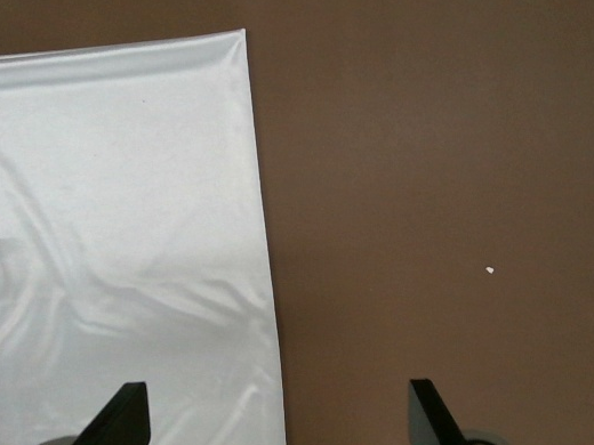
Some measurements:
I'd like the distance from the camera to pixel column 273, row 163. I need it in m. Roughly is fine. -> 0.60 m, roughly.
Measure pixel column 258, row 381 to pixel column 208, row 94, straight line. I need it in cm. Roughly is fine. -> The distance is about 41 cm.
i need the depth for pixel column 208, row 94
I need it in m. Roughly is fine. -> It's roughly 0.60 m from the lens.
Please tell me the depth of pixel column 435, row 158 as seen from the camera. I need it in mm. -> Roughly 585 mm.
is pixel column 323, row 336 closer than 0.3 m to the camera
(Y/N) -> N
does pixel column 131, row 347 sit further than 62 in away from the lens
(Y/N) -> N
